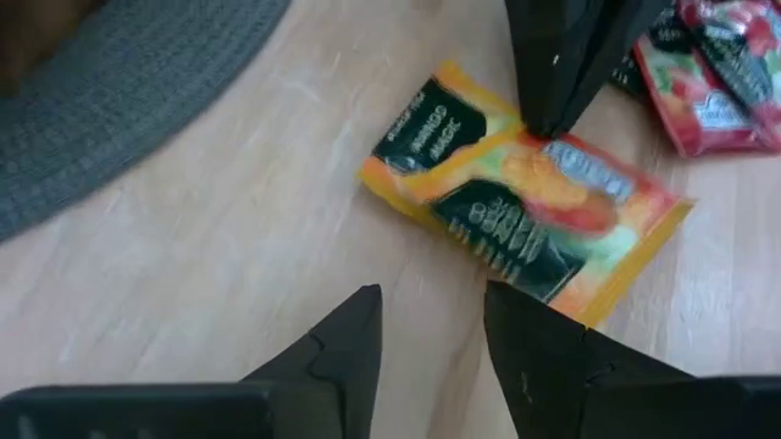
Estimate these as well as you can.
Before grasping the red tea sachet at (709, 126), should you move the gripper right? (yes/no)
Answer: yes
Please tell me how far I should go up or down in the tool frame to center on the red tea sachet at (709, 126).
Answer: 39 millimetres up in the tool frame.
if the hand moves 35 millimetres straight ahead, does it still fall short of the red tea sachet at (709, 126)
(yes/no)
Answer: yes
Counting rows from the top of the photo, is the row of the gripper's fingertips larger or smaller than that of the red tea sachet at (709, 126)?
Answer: The row number is larger for the gripper's fingertips.
